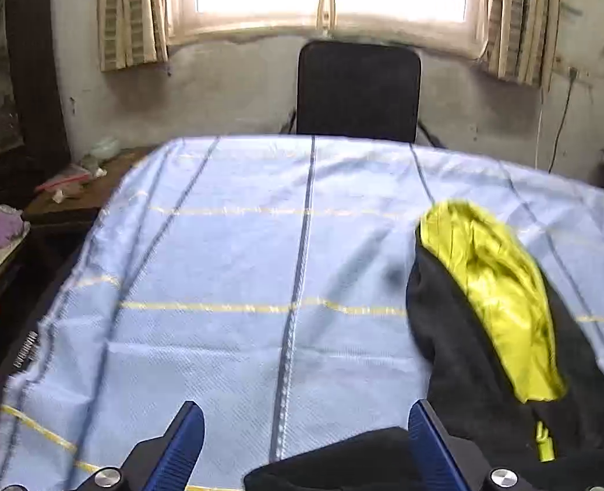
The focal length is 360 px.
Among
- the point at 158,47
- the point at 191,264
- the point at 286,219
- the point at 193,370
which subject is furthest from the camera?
the point at 158,47

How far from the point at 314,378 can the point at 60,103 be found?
1.608 m

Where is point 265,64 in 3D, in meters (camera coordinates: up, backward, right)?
(0.657, -1.173, -0.130)

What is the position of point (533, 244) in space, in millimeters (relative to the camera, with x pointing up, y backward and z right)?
(14, -384, 289)

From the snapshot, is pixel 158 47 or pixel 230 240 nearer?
pixel 230 240

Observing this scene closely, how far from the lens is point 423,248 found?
1.085 ft

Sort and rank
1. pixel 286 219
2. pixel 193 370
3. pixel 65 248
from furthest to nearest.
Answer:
pixel 65 248 → pixel 286 219 → pixel 193 370

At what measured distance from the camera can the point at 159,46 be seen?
39.88 inches

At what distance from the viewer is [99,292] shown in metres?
0.278

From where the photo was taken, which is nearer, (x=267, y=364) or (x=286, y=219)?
(x=267, y=364)

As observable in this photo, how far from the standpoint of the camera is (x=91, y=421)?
0.669 feet

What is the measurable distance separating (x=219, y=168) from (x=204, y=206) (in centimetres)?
10.5

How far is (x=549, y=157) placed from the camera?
119.3cm

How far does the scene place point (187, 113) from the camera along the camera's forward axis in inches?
50.13

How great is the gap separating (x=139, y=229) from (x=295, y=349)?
239mm

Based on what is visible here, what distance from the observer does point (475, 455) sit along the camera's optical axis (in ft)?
0.242

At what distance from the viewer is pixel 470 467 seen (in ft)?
0.227

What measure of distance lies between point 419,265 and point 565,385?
17.1cm

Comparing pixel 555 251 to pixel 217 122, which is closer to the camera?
pixel 555 251

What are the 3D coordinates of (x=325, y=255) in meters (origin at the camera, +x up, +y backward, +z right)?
(-0.010, -0.353, 0.023)

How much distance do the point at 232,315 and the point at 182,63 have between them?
122.2 centimetres

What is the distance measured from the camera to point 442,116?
121.6cm

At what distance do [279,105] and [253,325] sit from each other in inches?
44.67
